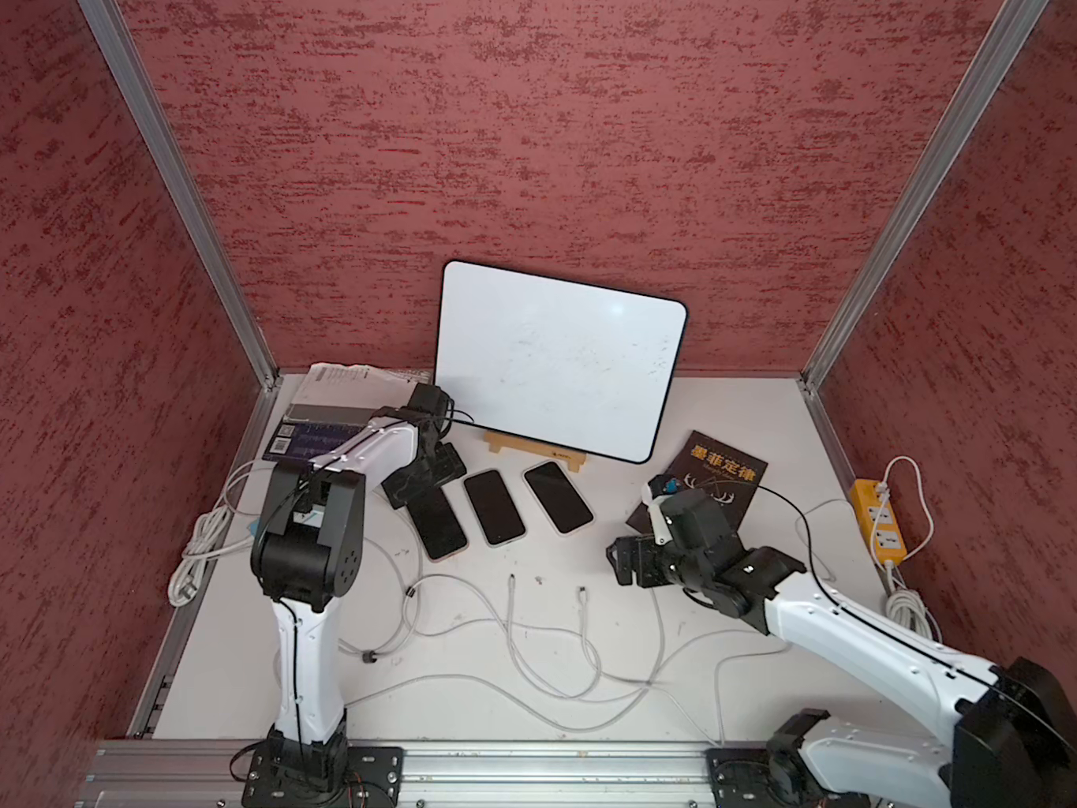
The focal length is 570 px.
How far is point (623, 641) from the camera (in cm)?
87.4
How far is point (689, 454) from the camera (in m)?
1.07
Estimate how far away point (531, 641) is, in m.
0.87
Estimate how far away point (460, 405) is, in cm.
101.9
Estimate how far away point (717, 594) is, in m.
0.62
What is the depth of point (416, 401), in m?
0.86
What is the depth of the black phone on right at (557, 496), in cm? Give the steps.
Endpoints: (534, 464), (580, 528)
Physical size ≈ 15.0 cm
Size in pixels = √((580 - 534)² + (528 - 464)²) = 79 px
Depth = focal length × physical size / size in pixels = 570 × 15.0 / 79 = 108.2 cm
